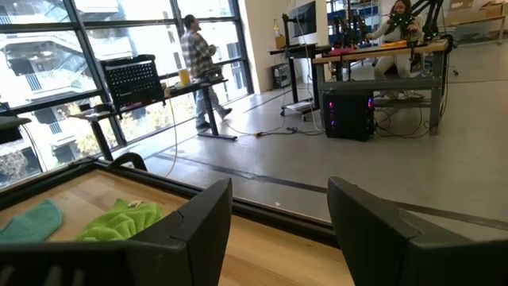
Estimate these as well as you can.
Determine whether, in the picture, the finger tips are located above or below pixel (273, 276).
above

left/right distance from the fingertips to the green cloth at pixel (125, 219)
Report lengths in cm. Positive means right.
-21.1

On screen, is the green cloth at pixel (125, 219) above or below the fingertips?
below

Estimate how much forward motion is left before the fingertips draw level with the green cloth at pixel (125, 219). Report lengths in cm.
22.7

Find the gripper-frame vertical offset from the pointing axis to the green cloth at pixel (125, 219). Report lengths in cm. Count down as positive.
18.8

